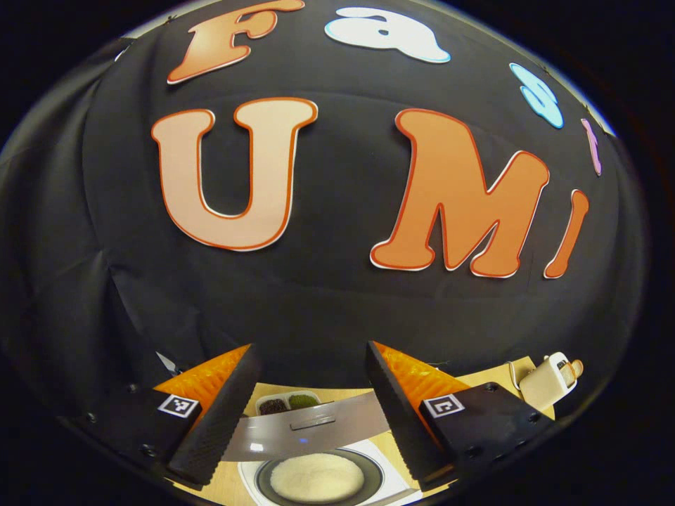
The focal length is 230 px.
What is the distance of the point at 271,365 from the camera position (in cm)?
54.4

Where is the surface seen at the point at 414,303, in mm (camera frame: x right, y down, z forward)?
(154, 112, 418)

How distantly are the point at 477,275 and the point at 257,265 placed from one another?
16.95 inches

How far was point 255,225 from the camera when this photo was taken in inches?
13.80

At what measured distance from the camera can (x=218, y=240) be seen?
14.56 inches

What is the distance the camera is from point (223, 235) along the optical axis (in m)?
0.36

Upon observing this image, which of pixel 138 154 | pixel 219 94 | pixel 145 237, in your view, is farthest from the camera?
pixel 145 237

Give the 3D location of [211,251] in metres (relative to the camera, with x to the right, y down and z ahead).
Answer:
(-0.241, -0.003, 0.385)

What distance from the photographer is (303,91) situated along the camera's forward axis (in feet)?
0.81

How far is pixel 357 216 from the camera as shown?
33.8 cm

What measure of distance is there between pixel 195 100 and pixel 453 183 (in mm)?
459

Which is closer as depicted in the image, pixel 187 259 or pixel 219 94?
pixel 219 94

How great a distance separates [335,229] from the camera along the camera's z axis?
34.9cm

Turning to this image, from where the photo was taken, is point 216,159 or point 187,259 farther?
point 187,259

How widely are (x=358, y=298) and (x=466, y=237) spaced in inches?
9.27

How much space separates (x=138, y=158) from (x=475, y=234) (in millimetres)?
694

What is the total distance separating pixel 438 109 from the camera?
0.25 metres

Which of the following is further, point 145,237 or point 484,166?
point 145,237

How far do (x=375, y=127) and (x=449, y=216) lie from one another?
0.631ft

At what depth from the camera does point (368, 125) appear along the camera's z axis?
272mm

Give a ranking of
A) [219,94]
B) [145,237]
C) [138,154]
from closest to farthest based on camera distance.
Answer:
[219,94] → [138,154] → [145,237]

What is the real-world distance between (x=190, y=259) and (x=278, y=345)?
0.31 meters

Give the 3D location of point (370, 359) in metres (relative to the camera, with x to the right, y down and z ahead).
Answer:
(0.024, 0.081, 0.135)
